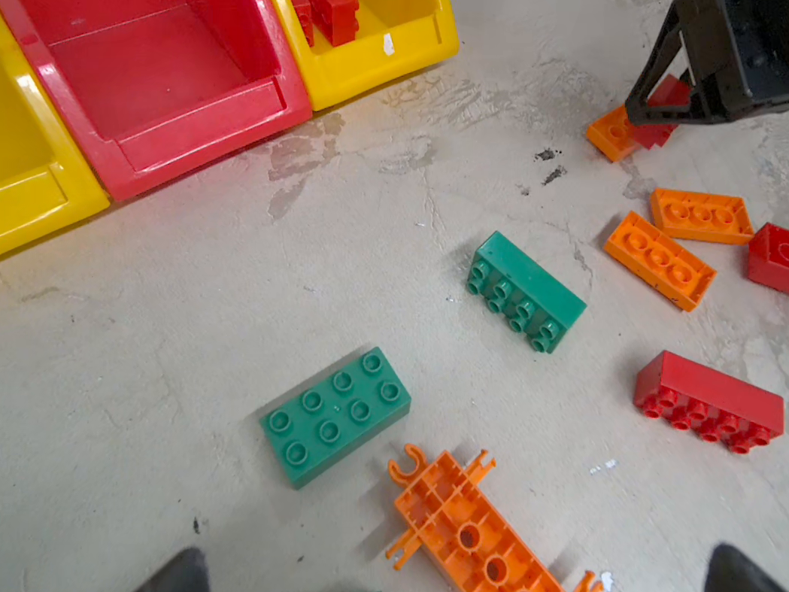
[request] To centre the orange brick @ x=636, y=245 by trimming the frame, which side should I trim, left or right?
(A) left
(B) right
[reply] (A)
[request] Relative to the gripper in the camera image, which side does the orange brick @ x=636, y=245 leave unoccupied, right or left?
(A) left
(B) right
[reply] (A)
